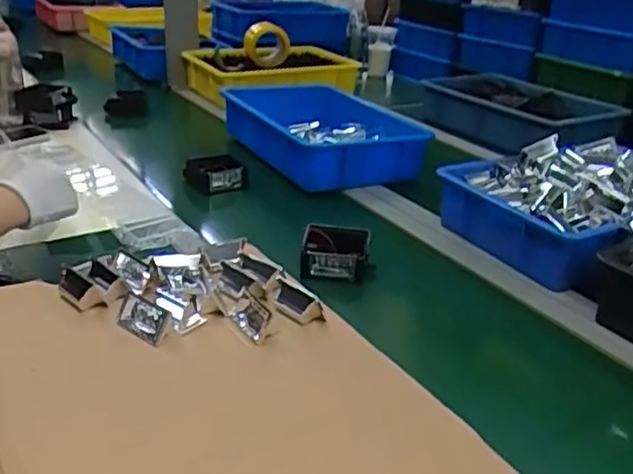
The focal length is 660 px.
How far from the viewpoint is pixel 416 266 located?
923 millimetres

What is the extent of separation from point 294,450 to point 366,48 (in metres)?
1.708

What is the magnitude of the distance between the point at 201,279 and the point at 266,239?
50.0cm

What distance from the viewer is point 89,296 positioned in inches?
27.57

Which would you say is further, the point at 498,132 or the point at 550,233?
the point at 498,132

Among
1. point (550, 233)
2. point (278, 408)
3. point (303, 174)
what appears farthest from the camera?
point (303, 174)

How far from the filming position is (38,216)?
0.836 m

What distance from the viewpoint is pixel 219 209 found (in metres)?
1.189

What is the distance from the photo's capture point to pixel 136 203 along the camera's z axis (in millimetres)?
1066

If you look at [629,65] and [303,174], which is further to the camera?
[629,65]

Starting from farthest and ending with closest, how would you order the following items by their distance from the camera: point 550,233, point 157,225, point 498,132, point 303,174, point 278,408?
point 498,132
point 303,174
point 157,225
point 550,233
point 278,408

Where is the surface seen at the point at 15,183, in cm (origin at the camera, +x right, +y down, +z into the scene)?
(-37.4, -6.6, 81.5)

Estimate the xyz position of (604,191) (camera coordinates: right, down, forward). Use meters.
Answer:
(0.433, -0.068, 0.987)

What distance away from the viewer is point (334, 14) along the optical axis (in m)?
2.009

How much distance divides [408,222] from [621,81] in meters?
0.766

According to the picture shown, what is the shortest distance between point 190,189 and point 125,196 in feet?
0.389

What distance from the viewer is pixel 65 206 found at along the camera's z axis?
85.6cm

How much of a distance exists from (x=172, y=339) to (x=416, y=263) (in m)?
0.394

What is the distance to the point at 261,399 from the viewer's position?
56.8 cm

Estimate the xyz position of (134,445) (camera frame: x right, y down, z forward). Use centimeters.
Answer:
(-15.0, 17.2, 54.2)

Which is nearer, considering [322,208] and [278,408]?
[278,408]

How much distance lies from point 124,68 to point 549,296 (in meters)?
1.618

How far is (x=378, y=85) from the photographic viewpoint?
7.016 feet
